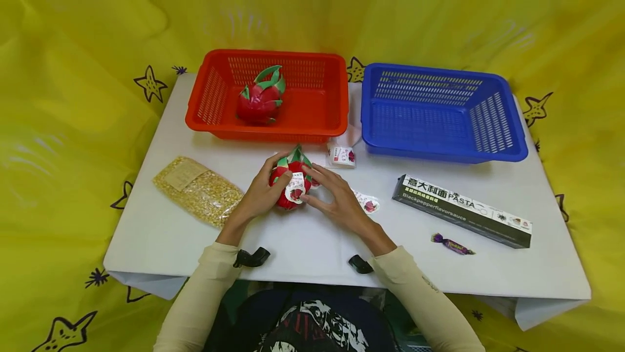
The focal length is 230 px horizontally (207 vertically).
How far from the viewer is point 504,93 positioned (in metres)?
0.540

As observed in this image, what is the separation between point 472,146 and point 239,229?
0.595m

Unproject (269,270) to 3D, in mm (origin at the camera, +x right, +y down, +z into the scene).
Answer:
(-80, 212, 472)

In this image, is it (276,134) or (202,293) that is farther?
(276,134)

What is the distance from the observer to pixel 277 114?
600 mm

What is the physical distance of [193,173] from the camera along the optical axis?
519mm

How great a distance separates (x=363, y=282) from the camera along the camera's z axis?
1.535 feet

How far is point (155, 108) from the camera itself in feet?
2.027

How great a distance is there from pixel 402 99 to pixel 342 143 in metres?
0.238

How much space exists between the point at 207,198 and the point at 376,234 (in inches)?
14.11

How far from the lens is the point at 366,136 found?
19.34 inches

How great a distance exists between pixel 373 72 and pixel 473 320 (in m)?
0.922

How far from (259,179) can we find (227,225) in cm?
11.0

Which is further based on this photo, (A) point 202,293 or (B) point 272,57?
(B) point 272,57

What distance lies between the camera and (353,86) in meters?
0.666

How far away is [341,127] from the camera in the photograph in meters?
0.500

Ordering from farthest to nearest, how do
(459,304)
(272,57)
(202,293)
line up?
(459,304) → (272,57) → (202,293)

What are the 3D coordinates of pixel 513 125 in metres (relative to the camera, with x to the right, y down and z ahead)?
(0.445, -0.123, 0.502)

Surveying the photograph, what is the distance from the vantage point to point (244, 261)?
1.378 ft

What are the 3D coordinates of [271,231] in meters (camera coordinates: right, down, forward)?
(-0.082, 0.132, 0.501)

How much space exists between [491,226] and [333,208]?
0.339 meters

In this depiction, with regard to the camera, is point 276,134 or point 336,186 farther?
point 276,134

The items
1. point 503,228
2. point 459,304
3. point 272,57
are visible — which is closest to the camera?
point 503,228
